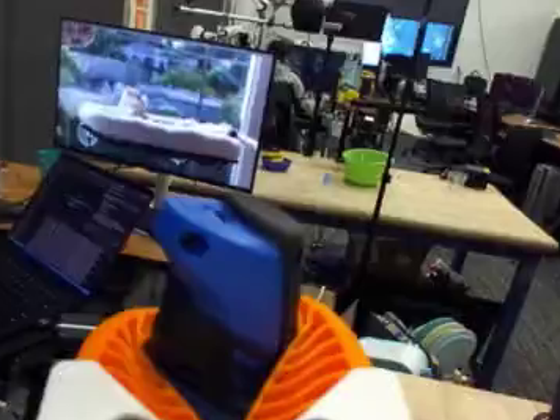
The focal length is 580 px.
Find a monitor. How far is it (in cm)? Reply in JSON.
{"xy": [162, 93], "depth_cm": 156.8}
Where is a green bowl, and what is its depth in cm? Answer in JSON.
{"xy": [365, 161], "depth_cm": 258.9}
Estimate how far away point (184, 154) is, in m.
1.607
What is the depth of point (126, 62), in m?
1.580
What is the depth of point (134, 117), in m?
1.631
